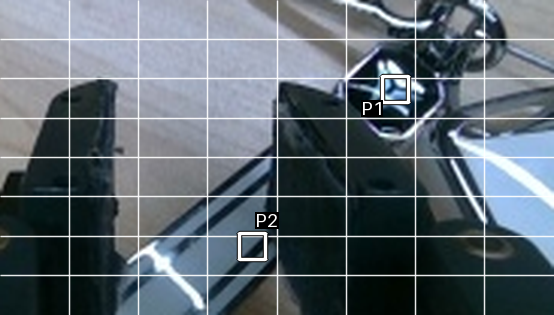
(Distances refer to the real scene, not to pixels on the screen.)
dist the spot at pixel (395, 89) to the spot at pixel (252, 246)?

~4.8 centimeters

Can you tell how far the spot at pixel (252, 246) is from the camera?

9.8 centimeters or so.

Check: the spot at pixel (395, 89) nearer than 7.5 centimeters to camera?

no

